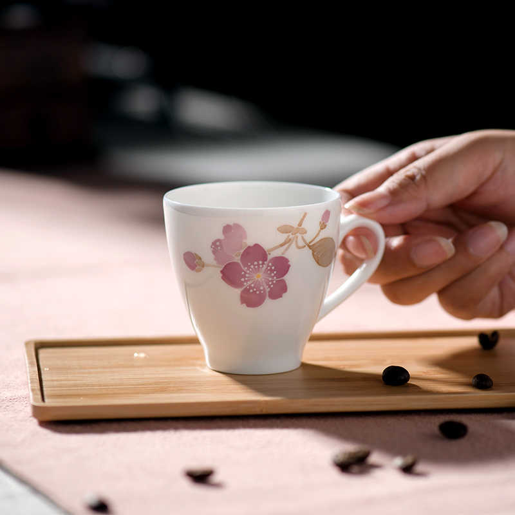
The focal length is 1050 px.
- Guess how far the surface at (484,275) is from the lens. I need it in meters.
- Depth: 0.460 m.
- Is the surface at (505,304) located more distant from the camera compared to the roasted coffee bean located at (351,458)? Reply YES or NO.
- YES.
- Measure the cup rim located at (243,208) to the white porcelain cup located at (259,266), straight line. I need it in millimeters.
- approx 22 mm
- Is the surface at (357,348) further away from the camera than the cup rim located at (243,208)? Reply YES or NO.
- YES.
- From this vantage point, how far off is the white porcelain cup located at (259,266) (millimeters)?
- 359 mm, roughly.
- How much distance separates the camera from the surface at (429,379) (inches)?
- Somewhere near 14.6 in.
